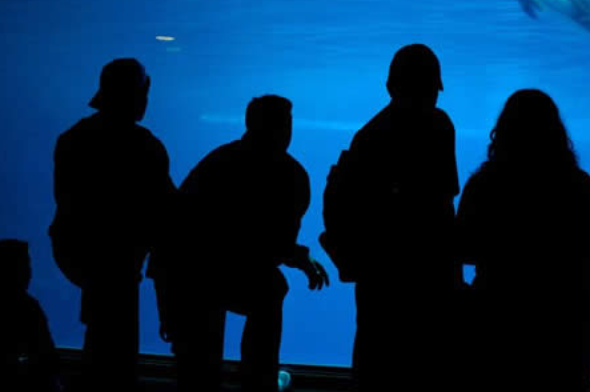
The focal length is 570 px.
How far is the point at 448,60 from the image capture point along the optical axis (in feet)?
84.6

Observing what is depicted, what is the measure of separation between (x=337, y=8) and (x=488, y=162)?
19.1 metres

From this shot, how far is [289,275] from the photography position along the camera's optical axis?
59593 millimetres

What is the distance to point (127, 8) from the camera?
2947 cm

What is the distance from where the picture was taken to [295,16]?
20545mm

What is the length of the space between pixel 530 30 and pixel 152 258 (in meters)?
18.6

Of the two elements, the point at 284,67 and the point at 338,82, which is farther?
the point at 338,82

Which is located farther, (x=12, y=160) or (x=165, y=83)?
(x=12, y=160)

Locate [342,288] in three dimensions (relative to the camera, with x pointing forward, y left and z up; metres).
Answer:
(68.50, -5.79, -11.11)

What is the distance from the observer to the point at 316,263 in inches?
127

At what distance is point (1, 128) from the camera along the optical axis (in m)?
72.2

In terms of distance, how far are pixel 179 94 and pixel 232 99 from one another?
222 inches

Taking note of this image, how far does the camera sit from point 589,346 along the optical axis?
8.03 feet

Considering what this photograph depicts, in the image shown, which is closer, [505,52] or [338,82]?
[505,52]

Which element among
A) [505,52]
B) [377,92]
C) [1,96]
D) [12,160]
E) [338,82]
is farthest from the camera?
[1,96]

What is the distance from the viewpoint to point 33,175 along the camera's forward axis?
60.4 m

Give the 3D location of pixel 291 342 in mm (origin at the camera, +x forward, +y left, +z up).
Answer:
(61041, 396, -15496)

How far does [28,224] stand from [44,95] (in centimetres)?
1809

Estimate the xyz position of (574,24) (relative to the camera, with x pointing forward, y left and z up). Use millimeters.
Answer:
(12567, -6374, 3896)

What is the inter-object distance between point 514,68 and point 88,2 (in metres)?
18.6

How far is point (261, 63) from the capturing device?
34.4 meters

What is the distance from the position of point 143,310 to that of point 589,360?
4386cm

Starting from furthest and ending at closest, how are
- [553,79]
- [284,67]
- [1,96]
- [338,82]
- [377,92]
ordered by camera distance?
1. [1,96]
2. [377,92]
3. [338,82]
4. [284,67]
5. [553,79]
